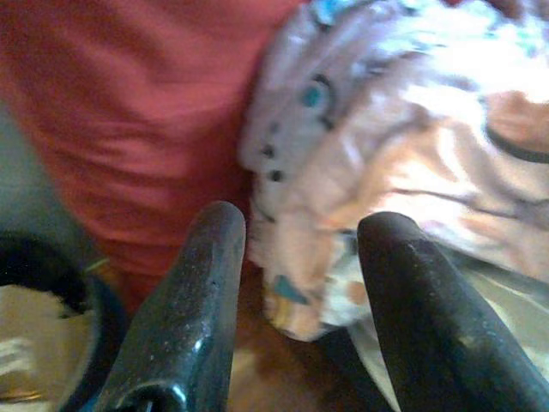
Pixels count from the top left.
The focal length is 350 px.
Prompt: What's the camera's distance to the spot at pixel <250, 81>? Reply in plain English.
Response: Roughly 0.411 m.

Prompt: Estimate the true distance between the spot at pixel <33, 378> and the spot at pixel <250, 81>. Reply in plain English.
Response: It comes to 0.516 m.

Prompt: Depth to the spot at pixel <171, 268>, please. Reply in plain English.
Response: 0.071 m, roughly.

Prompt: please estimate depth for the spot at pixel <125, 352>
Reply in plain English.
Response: Roughly 0.058 m.

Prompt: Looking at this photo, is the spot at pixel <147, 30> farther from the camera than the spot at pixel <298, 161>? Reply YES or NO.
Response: NO

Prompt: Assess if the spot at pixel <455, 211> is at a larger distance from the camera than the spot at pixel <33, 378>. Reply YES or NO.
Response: NO

